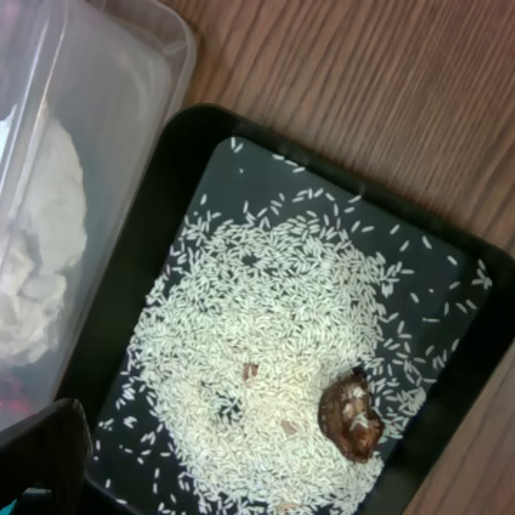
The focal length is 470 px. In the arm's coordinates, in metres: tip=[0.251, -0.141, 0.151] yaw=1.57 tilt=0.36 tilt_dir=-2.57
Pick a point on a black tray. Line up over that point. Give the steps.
Black tray: pixel (199, 130)
Where the gripper would land: (368, 284)
Offset right in the picture ≈ -0.086 m
Offset up in the picture ≈ 0.079 m
Picture right, in the arm's axes = (cos(yaw), sin(yaw)) = (cos(1.57), sin(1.57)) = (0.001, 1.000)
Picture up, in the arm's axes = (-sin(yaw), cos(yaw)) = (-1.000, 0.001)
Move = offset right × picture right + offset up × picture up = -0.086 × (0.001, 1.000) + 0.079 × (-1.000, 0.001) = (-0.079, -0.086) m
Target = tip + move = (0.251, -0.141) + (-0.079, -0.086) = (0.172, -0.227) m
Length of the move = √((-0.079)² + (-0.086)²) = 0.117 m
Lined up already (within 0.02 m)? 0.117 ≥ 0.02, so no
